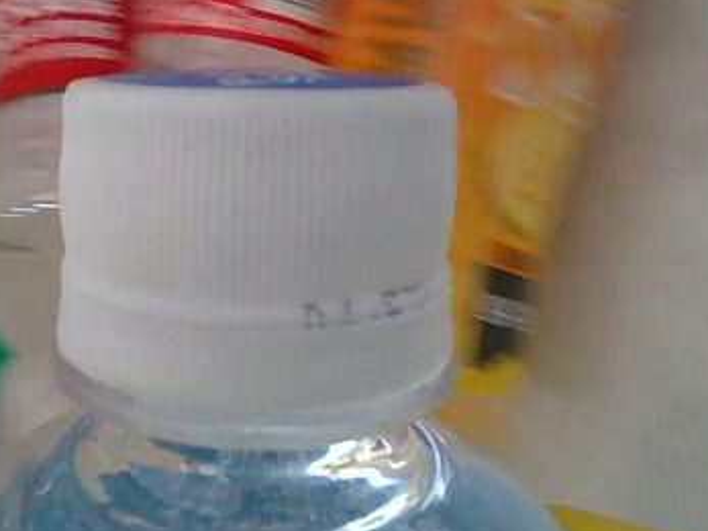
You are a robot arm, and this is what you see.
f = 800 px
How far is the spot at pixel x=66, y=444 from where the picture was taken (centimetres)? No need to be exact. The depth is 8 cm.
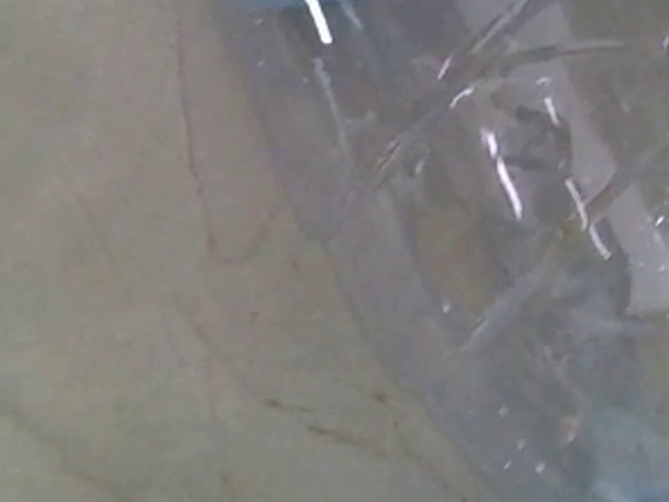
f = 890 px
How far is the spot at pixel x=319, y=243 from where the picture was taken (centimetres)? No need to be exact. The depth is 16 cm.
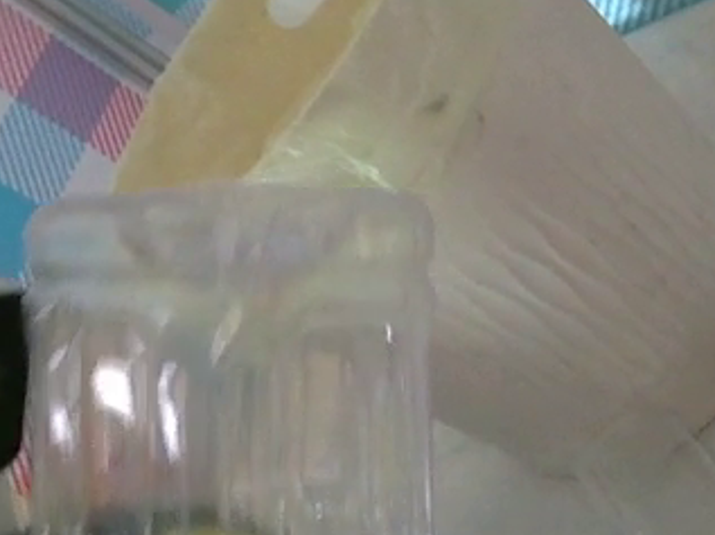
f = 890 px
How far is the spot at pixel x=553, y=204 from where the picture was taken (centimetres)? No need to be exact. The depth is 40 cm.
